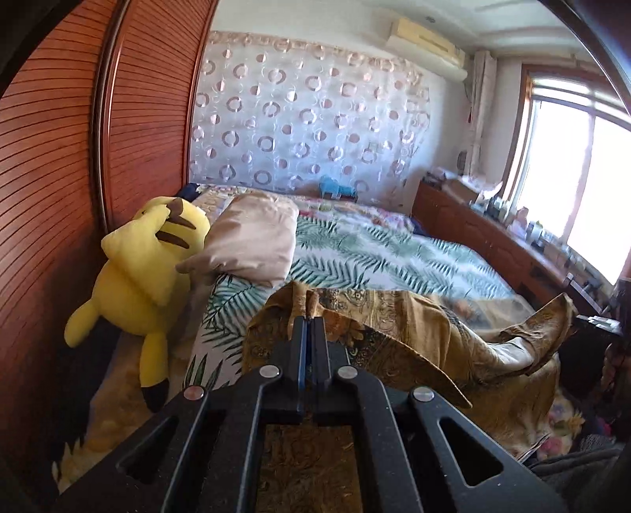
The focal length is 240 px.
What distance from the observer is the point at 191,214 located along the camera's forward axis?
1.763 ft

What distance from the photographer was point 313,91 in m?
1.680

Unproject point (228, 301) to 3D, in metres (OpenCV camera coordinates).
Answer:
(-0.099, 0.043, 0.288)

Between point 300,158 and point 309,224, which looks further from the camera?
point 300,158

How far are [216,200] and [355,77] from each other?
1.649 metres

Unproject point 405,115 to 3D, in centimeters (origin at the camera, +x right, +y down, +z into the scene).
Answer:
(89.3, -139.8, 183.7)

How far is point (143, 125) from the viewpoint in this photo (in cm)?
57.1

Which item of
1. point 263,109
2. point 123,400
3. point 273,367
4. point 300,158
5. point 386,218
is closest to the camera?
point 273,367

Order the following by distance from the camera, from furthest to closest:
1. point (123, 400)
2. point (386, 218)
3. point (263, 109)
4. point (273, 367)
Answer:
point (263, 109) → point (386, 218) → point (123, 400) → point (273, 367)

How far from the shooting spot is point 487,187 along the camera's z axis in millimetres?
1654

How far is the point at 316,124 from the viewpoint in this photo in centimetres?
185.3

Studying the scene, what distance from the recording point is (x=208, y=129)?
1.731 meters

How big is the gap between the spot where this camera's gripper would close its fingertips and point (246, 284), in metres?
0.207

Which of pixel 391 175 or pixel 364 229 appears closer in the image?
pixel 364 229

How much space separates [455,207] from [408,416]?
2.150 metres

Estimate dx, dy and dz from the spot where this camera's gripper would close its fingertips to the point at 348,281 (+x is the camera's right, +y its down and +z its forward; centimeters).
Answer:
(6.1, -1.1, 24.8)

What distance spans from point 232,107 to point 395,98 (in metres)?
1.446

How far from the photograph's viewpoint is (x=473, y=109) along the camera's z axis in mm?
1600

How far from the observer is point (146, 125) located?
0.593 m

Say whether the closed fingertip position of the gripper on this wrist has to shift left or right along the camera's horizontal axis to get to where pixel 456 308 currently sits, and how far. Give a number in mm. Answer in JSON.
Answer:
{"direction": "right", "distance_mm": 242}

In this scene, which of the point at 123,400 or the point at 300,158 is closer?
the point at 123,400

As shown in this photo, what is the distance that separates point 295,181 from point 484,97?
6.829 ft

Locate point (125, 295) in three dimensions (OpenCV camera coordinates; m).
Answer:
(-0.336, 0.054, 0.352)

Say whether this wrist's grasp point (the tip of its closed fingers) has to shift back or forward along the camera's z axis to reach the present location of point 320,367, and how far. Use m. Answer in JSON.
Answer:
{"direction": "back", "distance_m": 0.046}

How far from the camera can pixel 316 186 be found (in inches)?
84.84

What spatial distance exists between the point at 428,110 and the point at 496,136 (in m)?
0.726

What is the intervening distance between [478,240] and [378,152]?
1.170 metres
